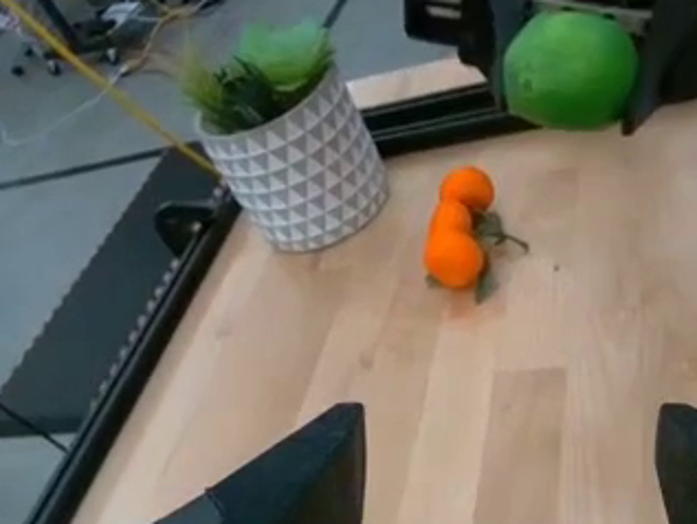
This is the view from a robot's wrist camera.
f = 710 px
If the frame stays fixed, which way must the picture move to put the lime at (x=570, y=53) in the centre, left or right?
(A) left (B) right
(A) left
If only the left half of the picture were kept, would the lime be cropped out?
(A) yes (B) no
(A) yes
